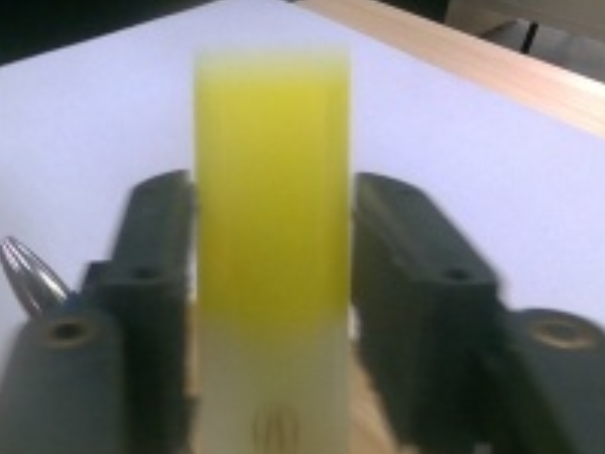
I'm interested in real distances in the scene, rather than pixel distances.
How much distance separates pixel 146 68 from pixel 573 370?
1.431 feet

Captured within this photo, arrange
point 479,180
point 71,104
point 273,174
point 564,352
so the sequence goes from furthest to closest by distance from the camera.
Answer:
point 71,104 → point 479,180 → point 273,174 → point 564,352

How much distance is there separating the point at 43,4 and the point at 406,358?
2.614ft

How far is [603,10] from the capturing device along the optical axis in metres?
1.426

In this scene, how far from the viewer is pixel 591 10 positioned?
56.81 inches

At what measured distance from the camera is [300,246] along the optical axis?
0.310 feet

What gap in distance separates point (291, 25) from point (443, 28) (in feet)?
0.427

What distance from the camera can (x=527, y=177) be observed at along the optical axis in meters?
0.352

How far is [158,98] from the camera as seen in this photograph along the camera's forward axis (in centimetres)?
42.4

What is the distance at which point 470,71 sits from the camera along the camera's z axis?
0.493 metres

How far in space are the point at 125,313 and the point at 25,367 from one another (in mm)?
13

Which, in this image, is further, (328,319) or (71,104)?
(71,104)

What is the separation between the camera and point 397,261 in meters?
0.081

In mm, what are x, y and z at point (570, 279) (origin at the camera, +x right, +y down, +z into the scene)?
(110, 22, 294)

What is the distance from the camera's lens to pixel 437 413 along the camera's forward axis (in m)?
0.079

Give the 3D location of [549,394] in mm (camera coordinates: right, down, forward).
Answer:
(22, 15, 63)

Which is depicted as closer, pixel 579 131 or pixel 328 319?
pixel 328 319
